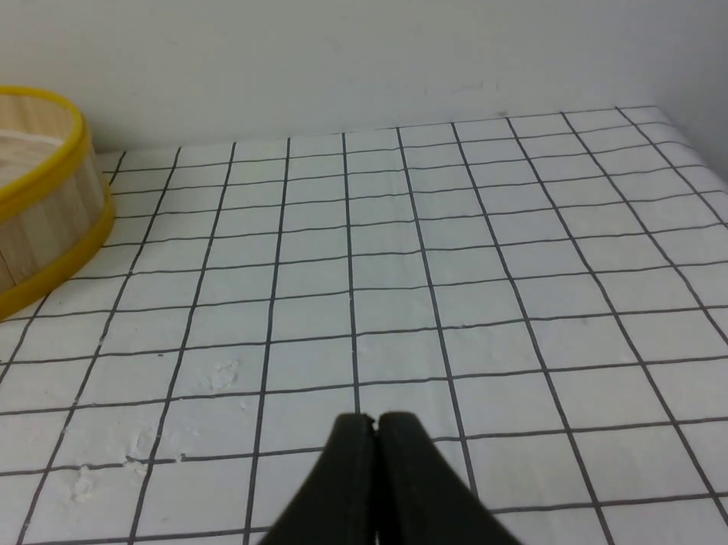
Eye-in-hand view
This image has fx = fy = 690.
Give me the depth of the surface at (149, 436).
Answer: 32.5 centimetres
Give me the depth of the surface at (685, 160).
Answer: 52.2 centimetres
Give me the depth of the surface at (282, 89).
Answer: 57.6 centimetres
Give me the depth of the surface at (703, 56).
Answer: 58.7 centimetres
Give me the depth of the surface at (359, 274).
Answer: 42.7 centimetres
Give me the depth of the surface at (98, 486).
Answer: 30.2 centimetres
